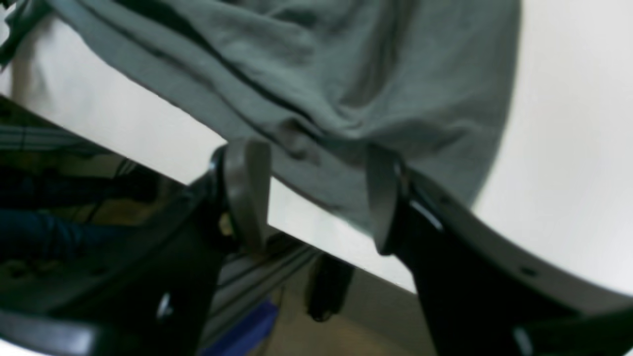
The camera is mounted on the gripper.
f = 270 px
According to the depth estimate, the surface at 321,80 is 7 inches from the camera.
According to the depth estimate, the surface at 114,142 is 10 inches from the camera.
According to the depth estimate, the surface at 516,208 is 6 inches from the camera.
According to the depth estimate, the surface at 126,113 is 10 inches from the camera.
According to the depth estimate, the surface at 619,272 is 5 inches from the camera.
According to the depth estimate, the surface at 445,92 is 6 inches from the camera.
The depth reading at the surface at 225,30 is 8 inches.
